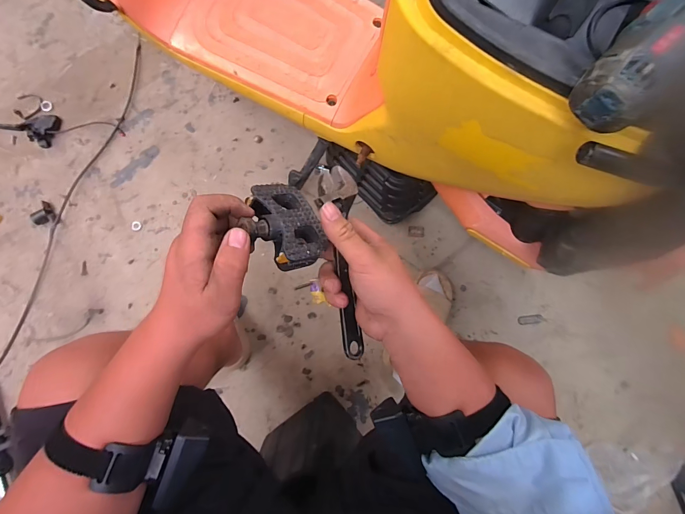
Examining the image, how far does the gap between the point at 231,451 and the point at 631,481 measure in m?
1.300

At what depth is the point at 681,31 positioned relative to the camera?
0.729 feet

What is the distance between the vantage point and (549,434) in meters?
0.298

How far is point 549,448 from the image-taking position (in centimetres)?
28.8

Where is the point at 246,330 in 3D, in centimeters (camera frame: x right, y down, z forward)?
(-24.7, 19.1, 88.3)

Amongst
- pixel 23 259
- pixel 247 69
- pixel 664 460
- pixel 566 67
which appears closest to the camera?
pixel 566 67

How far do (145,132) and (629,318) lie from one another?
58.59 inches

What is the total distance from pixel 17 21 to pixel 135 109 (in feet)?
1.278

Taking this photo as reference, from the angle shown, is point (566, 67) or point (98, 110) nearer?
point (566, 67)

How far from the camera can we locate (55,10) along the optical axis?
3.007 feet

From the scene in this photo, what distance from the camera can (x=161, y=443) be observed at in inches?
12.16

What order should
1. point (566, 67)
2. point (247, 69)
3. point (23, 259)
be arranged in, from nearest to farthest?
point (566, 67) → point (247, 69) → point (23, 259)

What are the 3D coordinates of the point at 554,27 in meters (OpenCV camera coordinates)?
(0.189, -0.204, 0.305)

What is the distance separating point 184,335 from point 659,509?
1.541 meters

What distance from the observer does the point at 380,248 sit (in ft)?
1.047

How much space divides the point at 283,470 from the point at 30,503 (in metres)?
0.463

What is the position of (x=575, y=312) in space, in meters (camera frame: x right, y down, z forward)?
(0.696, 0.166, 1.023)

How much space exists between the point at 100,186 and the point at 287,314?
23.16 inches

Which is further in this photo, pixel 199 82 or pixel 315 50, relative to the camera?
pixel 199 82

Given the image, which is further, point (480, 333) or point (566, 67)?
point (480, 333)

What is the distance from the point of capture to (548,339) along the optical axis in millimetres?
1047

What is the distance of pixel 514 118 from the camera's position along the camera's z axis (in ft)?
1.069

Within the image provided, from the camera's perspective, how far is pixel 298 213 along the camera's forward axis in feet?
1.073
